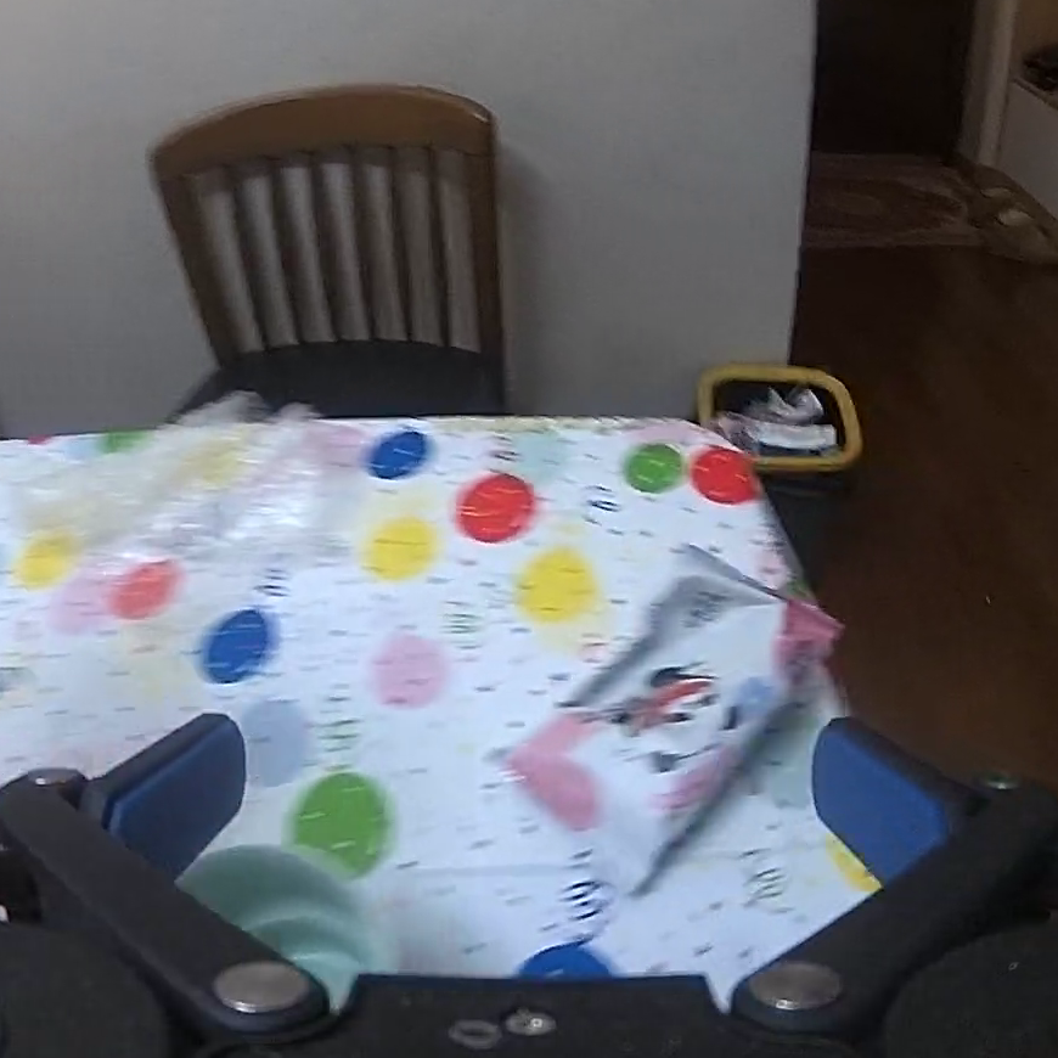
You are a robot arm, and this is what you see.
If an object at the centre and the pale green cup were listed from left to right, would the pale green cup be listed before or after the centre object?

before

If you guide a person sharing the camera's view toward the pale green cup by clock directions, with 12 straight ahead, is it closer to 9 o'clock or 3 o'clock?

9 o'clock

